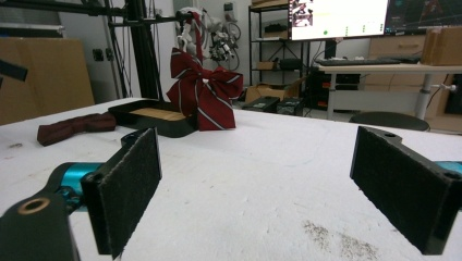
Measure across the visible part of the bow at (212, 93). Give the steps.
True span ≈ 11.6 cm
Edges: (172, 86), (235, 98)
Span in the image = √((235 - 172)² + (98 - 86)²) = 64 px
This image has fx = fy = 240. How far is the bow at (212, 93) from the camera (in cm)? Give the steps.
Distance = focal length · true span / span in the image = 240 · 11.6 / 64 = 43.5 cm
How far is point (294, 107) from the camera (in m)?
1.78
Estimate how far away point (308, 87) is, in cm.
281.2
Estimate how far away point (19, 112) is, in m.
1.54
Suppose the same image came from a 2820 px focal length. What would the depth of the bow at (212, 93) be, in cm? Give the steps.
Distance = focal length · true span / span in the image = 2820 · 11.6 / 64 = 511.1 cm
